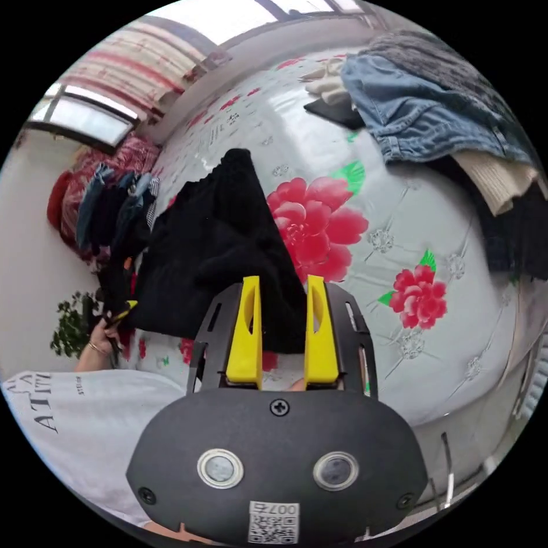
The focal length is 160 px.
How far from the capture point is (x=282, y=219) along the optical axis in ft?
1.058

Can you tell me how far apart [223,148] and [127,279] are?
77.8cm

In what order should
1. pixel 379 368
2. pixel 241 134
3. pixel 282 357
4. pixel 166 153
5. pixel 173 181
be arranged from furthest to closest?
pixel 166 153 → pixel 173 181 → pixel 241 134 → pixel 282 357 → pixel 379 368

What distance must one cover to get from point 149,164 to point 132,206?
46.19 inches

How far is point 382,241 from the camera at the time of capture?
22.4 centimetres

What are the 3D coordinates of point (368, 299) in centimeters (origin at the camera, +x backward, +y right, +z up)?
(-22.1, 14.3, -3.6)

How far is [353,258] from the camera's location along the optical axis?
243mm

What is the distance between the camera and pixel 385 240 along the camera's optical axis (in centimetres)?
22.2

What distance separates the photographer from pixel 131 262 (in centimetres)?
71.6

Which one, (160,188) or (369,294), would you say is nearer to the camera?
(369,294)

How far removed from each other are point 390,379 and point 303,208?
1.080 ft

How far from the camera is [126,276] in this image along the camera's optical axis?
2.122ft

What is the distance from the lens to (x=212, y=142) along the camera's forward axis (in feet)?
2.021

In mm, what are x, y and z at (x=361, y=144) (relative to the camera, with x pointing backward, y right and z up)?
(-266, 195, 289)

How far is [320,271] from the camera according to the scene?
264 millimetres

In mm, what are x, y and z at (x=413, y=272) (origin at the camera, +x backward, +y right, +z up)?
(-193, 209, 4)

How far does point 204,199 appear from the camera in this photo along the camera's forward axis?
1.518ft

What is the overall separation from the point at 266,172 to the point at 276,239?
216 mm

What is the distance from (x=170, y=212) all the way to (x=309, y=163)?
541 millimetres

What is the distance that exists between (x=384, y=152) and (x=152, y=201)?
1068 mm

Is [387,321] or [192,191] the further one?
[192,191]

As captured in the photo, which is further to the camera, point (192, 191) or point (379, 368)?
point (192, 191)

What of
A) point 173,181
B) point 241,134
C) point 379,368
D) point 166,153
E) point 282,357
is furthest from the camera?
point 166,153
